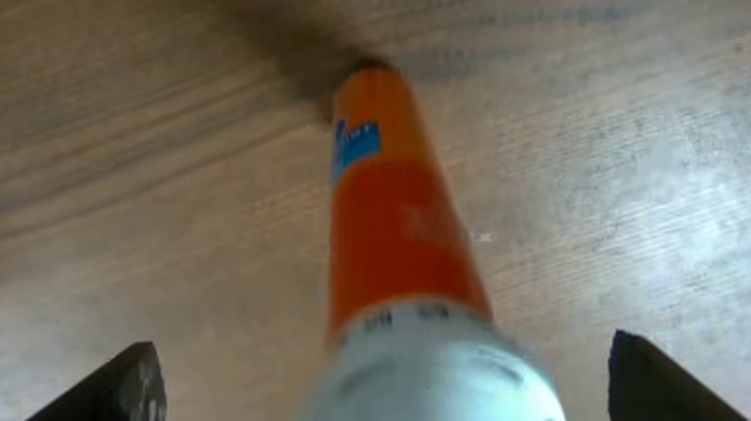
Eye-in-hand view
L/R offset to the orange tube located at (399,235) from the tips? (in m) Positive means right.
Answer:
0.006
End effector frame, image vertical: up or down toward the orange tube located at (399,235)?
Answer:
up
